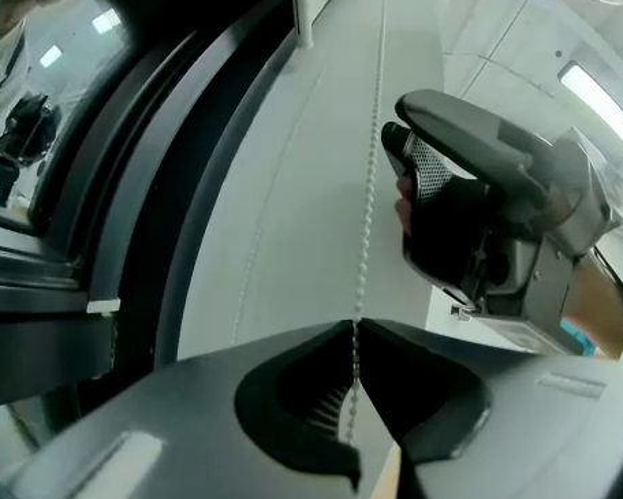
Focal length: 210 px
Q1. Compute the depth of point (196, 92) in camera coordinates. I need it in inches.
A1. 6.3

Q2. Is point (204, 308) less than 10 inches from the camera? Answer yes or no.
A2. Yes

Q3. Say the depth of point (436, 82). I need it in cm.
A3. 19.5

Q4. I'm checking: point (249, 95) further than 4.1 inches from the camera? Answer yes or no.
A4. Yes

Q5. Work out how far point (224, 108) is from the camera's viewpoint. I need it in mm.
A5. 178

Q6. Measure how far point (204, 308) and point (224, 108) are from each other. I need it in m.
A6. 0.195

